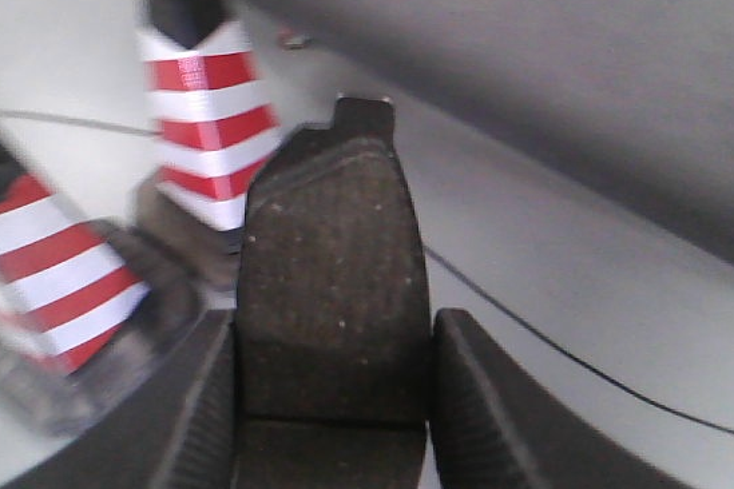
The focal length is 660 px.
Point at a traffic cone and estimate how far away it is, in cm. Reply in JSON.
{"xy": [218, 124], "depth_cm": 117.0}
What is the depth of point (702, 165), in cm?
49.8
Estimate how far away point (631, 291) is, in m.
1.400
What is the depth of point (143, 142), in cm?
160.3
